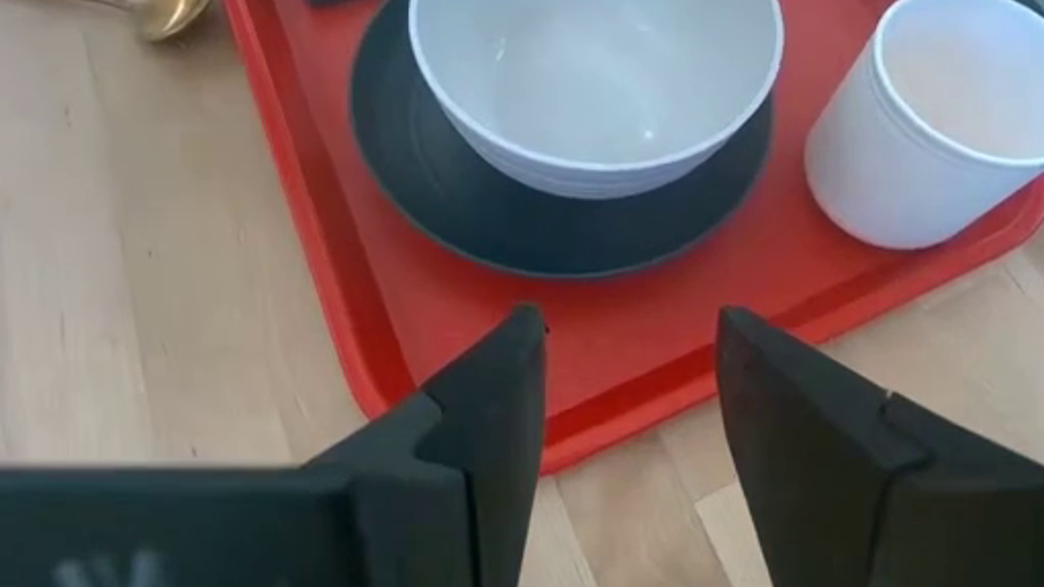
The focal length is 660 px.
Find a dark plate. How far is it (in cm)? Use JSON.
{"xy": [524, 230], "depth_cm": 28.8}
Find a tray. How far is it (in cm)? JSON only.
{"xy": [415, 301], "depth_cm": 29.6}
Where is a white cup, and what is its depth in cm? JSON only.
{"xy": [965, 103], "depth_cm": 26.9}
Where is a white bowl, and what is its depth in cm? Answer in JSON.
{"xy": [597, 33], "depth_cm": 33.0}
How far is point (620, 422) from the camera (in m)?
0.260
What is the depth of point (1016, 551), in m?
0.045
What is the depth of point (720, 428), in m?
0.284
